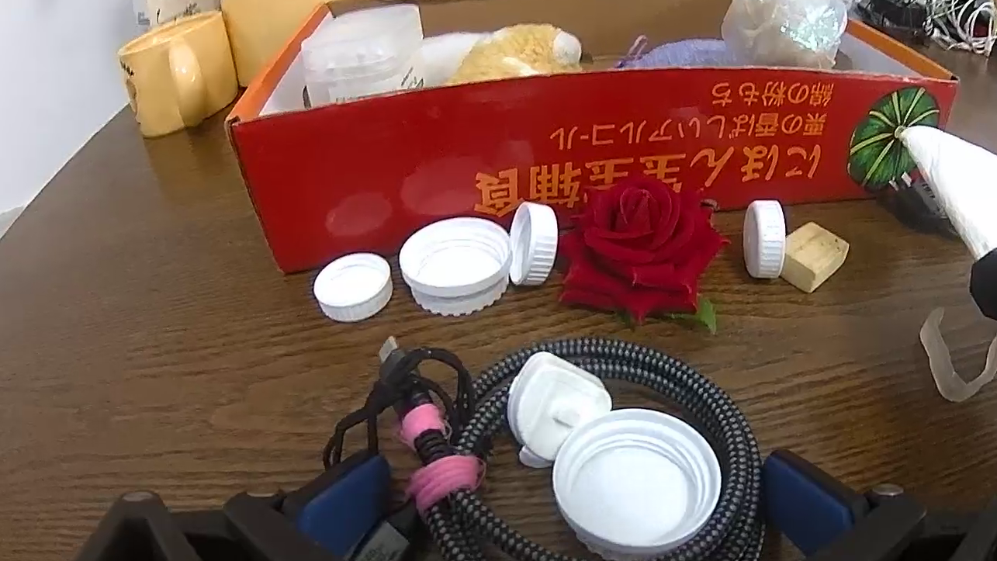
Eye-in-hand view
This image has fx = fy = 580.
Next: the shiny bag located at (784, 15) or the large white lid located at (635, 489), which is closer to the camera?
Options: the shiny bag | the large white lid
the large white lid

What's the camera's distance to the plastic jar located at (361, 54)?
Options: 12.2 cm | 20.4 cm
20.4 cm

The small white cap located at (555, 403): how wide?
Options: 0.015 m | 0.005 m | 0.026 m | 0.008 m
0.026 m

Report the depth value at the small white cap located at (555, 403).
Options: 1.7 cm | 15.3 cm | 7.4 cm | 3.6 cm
15.3 cm

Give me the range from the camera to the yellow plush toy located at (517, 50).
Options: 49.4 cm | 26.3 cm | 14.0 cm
26.3 cm

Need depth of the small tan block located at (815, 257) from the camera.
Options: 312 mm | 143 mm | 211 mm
211 mm

